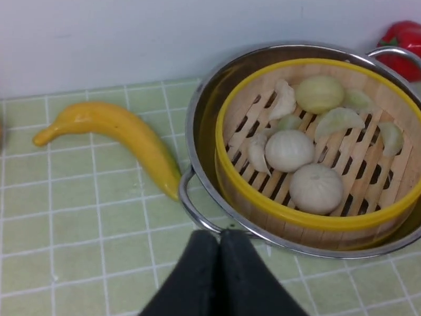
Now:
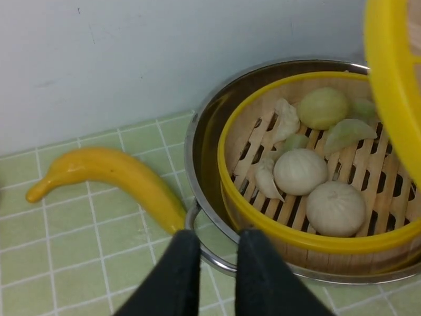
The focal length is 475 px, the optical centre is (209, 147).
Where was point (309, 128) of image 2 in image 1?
[304, 111]
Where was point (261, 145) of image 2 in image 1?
[257, 121]
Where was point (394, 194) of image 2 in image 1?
[371, 181]
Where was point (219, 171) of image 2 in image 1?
[215, 140]
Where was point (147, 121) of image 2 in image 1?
[152, 83]
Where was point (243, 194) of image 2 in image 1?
[234, 164]
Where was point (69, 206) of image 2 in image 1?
[72, 154]
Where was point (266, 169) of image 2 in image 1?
[258, 144]
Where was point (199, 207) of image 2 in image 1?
[193, 172]
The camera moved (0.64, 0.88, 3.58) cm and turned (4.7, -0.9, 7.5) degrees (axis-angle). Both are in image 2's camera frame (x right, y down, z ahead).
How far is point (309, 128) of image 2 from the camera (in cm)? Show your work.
Same point in image 1: (304, 111)
Lens distortion: small
Corrected for the turn = (304, 111) rotated by (-4.7, 0.9, -7.5) degrees = (308, 137)
Shift in y = 137 - 128 = 9 px, too small to triangulate
Depth by eye ≈ 52.5 cm
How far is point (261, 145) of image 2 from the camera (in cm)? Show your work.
Same point in image 1: (257, 121)
Lens distortion: small
Corrected for the turn = (257, 121) rotated by (-4.7, 0.9, -7.5) degrees = (263, 153)
Shift in y = 153 - 145 = 8 px, too small to triangulate
Depth by eye ≈ 50.8 cm
